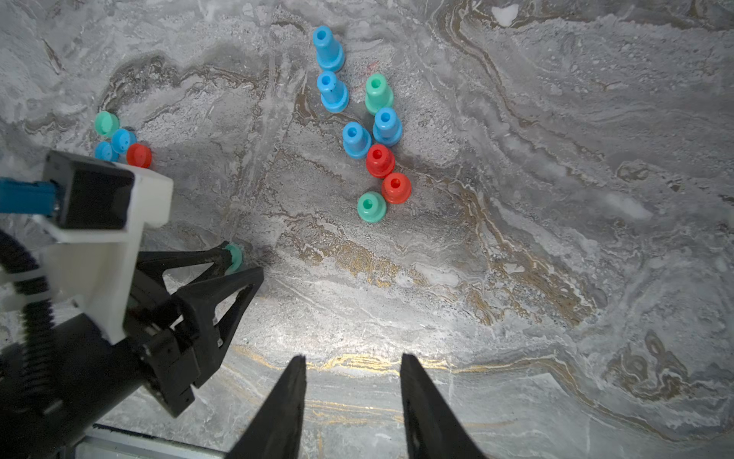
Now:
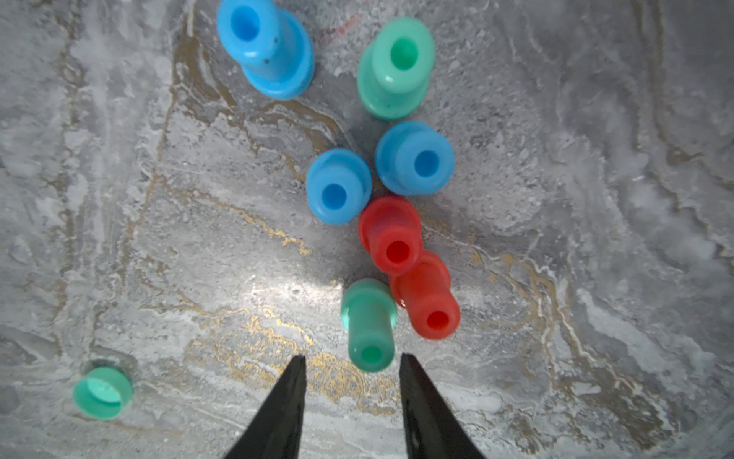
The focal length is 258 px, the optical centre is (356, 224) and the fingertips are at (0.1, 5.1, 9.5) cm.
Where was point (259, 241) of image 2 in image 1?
[320, 177]
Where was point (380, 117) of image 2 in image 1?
[373, 113]
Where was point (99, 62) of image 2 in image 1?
[267, 106]
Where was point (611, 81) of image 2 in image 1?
[479, 93]
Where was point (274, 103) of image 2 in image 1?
[332, 115]
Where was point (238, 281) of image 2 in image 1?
[308, 198]
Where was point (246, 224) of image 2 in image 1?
[315, 169]
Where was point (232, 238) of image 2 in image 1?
[308, 176]
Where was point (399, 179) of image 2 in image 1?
[381, 134]
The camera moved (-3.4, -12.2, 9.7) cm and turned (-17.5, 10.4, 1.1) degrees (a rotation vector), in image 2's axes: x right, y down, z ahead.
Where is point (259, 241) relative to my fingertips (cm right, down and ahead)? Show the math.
In image 1: (320, 177)
Lens distortion: small
Without the rotation = (320, 177) rotated by (17.5, -10.4, -1.1) degrees = (261, 84)
Parallax in y = 84 - 241 = -157 px
Pixels from centre = 84 - 224 = -140 px
Depth = (focal length * move down - pixels from centre * move ahead) / parallax = (258 * (-12.2) - (-140) * 9.7) / (-157) = (-3147.6 - (-1358)) / (-157) = -1789.6 / (-157) = 11.4 cm
Right of the camera = (x - centre x) * depth / focal length = (259 - 356) * 11.4 / 258 = -4.3 cm
Down from the camera = (y - centre y) * depth / focal length = (241 - 224) * 11.4 / 258 = 0.8 cm
From the fingertips = (right, down, depth) - fingertips = (-4.3, 0.8, 11.4) - (0.1, 5.1, 9.5) = (-4.4, -4.3, 1.9) cm
Between the fingers? no
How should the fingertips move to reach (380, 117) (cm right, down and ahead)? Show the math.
In image 1: (373, 113)
Lens distortion: small, but non-square pixels can throw off triangulation
Depth by eye: about 9.8 cm
Right of the camera: about 0.9 cm
Down from the camera: about -3.8 cm
From the fingertips = (right, down, depth) - fingertips = (0.9, -3.8, 9.8) - (0.1, 5.1, 9.5) = (0.8, -8.9, 0.3) cm
Between the fingers? no
